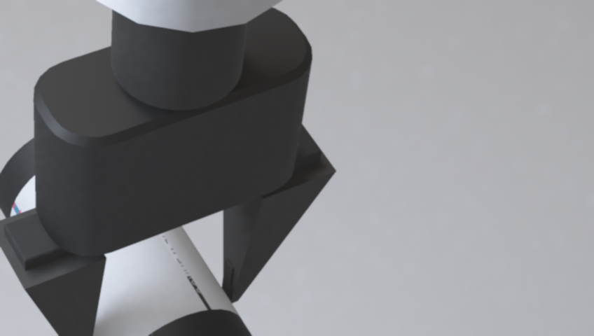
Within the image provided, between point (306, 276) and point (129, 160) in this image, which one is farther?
point (306, 276)

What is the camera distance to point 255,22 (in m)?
0.563

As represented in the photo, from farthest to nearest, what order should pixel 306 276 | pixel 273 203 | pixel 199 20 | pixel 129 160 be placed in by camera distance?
pixel 306 276
pixel 273 203
pixel 129 160
pixel 199 20

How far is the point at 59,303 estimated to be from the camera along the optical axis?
0.588 meters

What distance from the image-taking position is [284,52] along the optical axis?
556 millimetres

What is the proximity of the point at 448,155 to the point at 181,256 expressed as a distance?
65.9 cm

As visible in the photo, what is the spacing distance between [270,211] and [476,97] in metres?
0.771

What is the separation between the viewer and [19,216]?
1.918 feet

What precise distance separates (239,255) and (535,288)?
1.755 feet

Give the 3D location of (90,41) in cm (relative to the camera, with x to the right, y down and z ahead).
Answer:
(-17.3, -10.6, 144.0)

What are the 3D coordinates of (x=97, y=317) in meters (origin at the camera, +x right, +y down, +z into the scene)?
(-0.074, 0.056, 0.637)

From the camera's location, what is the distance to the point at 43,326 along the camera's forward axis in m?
1.099

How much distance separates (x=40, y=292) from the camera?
0.574 metres

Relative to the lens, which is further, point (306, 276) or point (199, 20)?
point (306, 276)

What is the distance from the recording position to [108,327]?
0.633 meters

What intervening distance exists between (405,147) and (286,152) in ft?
2.368

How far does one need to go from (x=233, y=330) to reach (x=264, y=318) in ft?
1.569

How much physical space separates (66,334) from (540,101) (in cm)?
80.4

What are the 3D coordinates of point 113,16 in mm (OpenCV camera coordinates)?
(-56, -46, 522)

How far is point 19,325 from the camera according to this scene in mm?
1100

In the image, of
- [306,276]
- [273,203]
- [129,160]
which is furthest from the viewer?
[306,276]

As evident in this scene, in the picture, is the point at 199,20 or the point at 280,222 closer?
the point at 199,20

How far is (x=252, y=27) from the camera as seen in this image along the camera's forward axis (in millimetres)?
561
